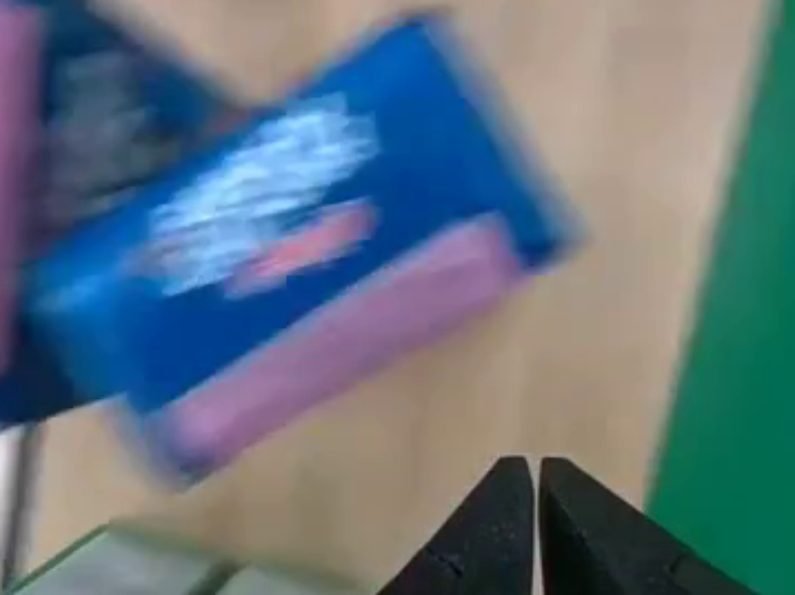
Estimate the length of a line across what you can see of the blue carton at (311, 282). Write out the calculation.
True span ≈ 3.8 cm
Endpoints: (222, 139), (368, 372)
Span in pixels = sqrt((368 - 222)^2 + (372 - 139)^2) = 275 px
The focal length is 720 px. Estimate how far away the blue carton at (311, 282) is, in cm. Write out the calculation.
Depth = focal length * true span / span in pixels = 720 * 3.8 / 275 = 9.9 cm
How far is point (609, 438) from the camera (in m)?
0.229
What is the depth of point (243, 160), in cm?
9.8
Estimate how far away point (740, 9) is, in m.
0.213
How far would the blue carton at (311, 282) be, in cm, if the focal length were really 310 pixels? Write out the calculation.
Depth = focal length * true span / span in pixels = 310 * 3.8 / 275 = 4.3 cm
